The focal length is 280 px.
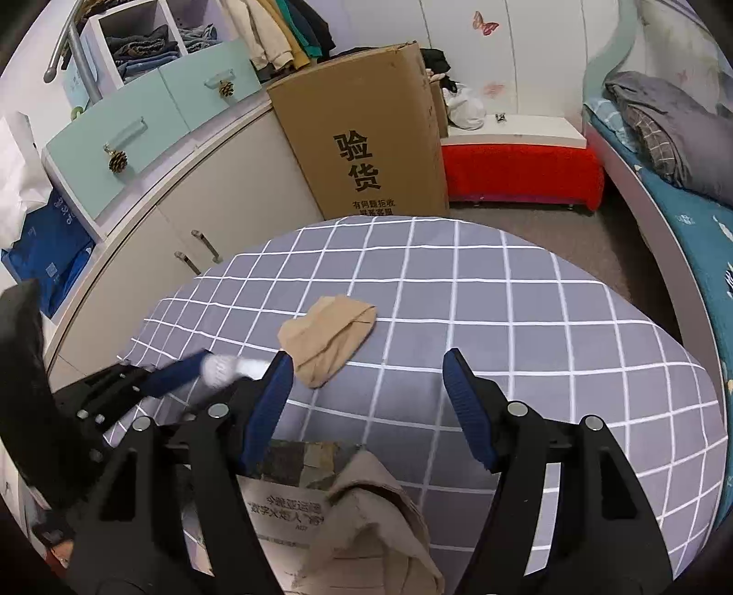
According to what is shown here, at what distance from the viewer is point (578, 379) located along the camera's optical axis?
0.121 meters

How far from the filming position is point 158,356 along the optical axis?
22.9 cm

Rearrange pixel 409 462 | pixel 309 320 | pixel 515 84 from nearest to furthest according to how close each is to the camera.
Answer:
pixel 409 462 < pixel 309 320 < pixel 515 84

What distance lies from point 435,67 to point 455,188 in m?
0.577

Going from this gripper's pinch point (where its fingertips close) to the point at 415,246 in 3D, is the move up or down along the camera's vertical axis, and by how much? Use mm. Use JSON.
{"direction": "up", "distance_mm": 66}

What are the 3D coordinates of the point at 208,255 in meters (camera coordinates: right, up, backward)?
(-0.399, 0.068, -0.628)

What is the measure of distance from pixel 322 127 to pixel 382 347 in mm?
809

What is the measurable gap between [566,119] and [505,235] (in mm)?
1472

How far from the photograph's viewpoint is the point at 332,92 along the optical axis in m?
0.672

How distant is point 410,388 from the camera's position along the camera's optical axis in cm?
15.2

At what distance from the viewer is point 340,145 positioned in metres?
0.817

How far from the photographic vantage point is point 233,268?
0.917ft

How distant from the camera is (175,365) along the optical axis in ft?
0.486

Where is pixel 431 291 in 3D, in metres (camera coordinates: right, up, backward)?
(0.044, -0.006, -0.192)

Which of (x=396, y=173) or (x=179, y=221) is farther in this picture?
(x=396, y=173)

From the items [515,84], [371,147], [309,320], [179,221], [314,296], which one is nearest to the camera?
[309,320]

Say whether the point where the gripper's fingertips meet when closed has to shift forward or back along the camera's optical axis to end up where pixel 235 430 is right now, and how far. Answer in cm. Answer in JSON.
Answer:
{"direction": "back", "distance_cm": 6.6}

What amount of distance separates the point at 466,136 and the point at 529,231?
0.509m

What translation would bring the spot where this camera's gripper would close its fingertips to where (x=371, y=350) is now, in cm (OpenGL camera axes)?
(0.1, -0.7, -4.7)

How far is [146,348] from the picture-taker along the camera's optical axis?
243 mm

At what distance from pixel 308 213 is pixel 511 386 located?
98.9cm

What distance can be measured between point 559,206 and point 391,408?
146.4 centimetres

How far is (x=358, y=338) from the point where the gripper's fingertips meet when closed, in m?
0.044

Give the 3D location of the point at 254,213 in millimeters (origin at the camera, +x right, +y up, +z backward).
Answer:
(-333, 203, -772)

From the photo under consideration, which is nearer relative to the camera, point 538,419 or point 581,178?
point 538,419

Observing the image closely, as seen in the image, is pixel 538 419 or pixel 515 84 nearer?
pixel 538 419

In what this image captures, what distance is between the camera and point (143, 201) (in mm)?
479
